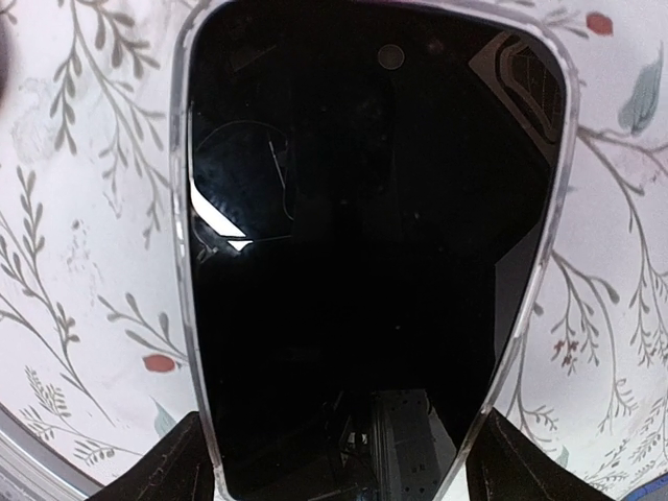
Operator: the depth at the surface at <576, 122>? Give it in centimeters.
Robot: Roughly 7 centimeters.
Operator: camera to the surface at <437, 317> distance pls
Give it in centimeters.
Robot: Close to 7 centimeters.
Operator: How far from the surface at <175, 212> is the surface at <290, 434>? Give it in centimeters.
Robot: My estimate is 6 centimeters.
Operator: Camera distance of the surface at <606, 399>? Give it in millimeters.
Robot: The depth is 100 millimeters.
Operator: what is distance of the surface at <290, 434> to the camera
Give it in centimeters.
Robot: I'd say 8 centimeters.
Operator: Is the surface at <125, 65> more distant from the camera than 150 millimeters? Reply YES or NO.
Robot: NO
